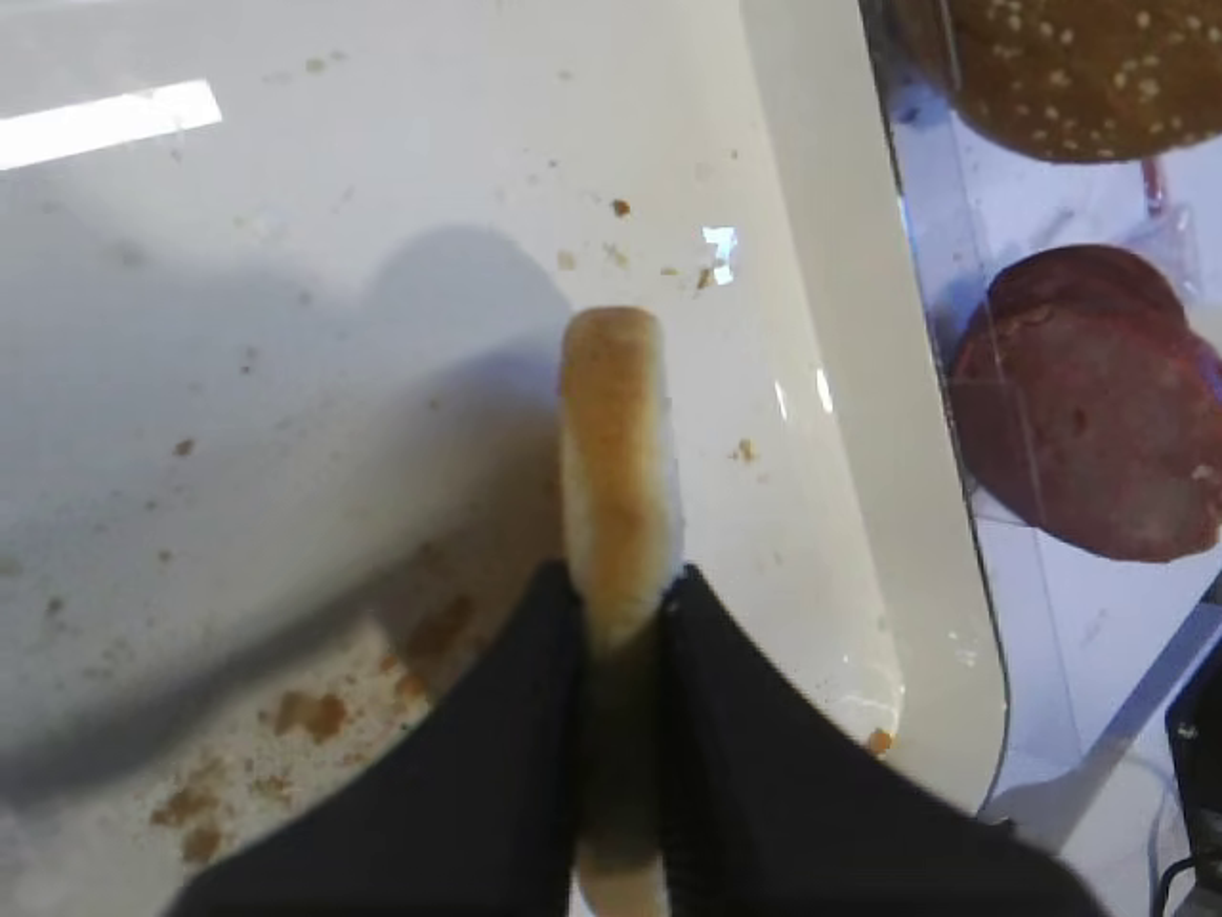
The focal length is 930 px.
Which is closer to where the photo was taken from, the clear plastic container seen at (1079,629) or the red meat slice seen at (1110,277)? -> The red meat slice.
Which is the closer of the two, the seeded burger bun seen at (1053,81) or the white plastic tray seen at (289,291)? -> The white plastic tray.
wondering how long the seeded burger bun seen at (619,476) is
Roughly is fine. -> 0.04 m.
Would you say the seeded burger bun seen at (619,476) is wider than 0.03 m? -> No.
